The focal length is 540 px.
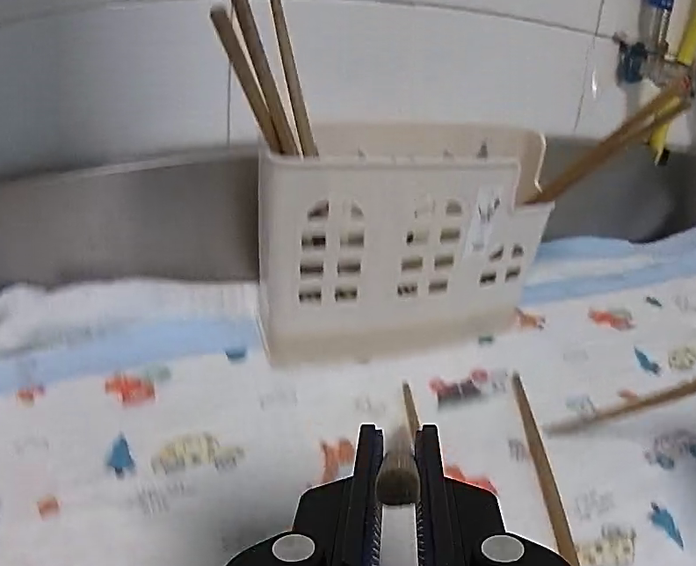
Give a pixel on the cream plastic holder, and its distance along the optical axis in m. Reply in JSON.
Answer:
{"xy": [397, 256], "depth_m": 0.324}

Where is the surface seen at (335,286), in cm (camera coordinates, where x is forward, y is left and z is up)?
(32.8, 0.8, -0.2)

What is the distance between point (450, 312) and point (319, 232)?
0.117 metres

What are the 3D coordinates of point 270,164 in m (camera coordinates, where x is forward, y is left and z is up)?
(0.276, 0.041, 0.061)

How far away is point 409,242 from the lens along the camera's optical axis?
0.321 m

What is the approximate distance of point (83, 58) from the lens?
1.012 feet

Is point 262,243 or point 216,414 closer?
point 216,414

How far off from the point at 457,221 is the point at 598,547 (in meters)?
0.205

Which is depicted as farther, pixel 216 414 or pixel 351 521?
pixel 216 414

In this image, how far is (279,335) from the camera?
34.4 cm

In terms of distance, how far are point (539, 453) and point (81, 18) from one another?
0.396m

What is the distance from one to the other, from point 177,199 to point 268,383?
13.8cm

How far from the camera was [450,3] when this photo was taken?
379mm

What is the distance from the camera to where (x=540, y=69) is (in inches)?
17.28

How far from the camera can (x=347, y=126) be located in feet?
1.100

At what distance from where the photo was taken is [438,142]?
35.8 centimetres

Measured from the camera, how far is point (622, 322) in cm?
41.8

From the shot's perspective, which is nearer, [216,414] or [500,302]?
[216,414]
